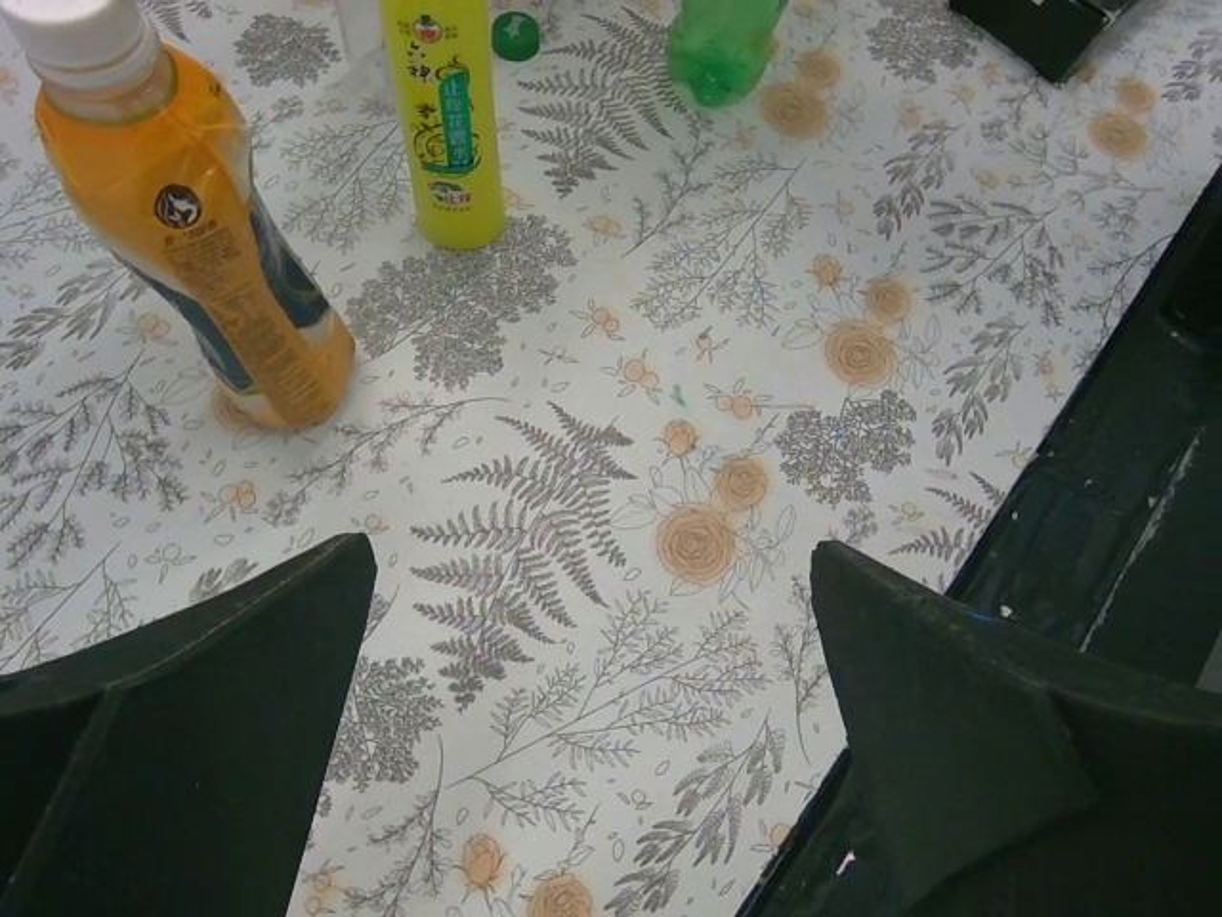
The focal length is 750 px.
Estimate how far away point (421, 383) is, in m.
0.392
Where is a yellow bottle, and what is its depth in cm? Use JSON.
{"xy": [443, 115], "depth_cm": 32.7}
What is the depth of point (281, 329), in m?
0.303
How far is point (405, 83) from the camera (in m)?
0.315
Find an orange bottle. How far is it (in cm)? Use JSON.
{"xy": [210, 239], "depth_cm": 23.9}
